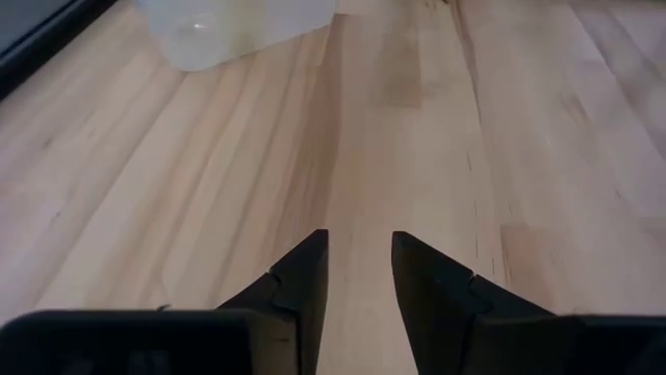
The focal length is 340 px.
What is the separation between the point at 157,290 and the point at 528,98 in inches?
12.50

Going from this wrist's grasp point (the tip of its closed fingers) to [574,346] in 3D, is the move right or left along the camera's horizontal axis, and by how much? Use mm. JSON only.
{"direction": "right", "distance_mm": 16}

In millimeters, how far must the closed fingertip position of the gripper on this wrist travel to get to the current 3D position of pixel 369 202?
114

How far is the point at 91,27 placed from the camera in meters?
0.34

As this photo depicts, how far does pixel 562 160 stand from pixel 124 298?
302 mm

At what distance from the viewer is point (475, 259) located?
0.20 meters

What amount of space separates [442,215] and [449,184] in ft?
0.09

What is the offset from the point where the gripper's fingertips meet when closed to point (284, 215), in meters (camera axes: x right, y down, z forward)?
(-0.042, -0.004, 0.104)

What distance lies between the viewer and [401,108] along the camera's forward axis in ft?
0.92

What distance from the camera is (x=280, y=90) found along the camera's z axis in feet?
0.95

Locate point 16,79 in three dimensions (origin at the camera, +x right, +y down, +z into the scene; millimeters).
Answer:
(-270, -94, 283)

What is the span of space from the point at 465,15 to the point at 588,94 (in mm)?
160

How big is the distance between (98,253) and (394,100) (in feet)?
0.78

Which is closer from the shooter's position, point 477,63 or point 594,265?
point 594,265

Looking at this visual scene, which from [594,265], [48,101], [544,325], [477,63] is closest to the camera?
[544,325]

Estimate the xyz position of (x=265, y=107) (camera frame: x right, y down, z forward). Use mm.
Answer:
(-57, -68, 274)

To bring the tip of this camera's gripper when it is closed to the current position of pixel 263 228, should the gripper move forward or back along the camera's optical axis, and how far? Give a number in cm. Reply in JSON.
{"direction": "forward", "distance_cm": 9.8}

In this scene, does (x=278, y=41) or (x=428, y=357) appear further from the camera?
(x=278, y=41)

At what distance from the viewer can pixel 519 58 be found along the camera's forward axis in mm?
329

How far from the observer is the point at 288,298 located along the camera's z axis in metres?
0.06

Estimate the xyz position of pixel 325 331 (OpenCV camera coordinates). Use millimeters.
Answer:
(-5, 72, 173)

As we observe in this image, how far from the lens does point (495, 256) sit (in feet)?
0.66

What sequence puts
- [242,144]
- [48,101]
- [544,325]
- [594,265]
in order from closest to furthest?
[544,325], [594,265], [242,144], [48,101]

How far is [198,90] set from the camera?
28.6 centimetres

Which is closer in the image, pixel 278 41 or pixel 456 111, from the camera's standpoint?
pixel 456 111

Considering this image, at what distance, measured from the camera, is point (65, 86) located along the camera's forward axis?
0.28 m

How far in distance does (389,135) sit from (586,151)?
15.1 centimetres
